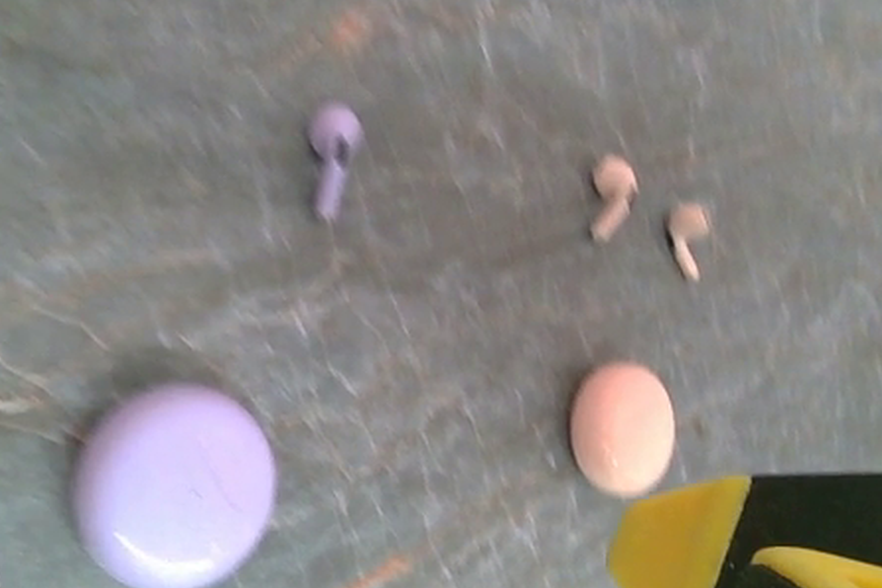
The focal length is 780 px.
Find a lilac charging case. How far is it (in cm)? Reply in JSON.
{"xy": [174, 490], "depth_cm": 17.9}
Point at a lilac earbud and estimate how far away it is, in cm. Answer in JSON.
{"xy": [336, 135], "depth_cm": 22.3}
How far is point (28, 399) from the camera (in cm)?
18.1
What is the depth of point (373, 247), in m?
0.245
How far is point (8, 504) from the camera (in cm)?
17.7
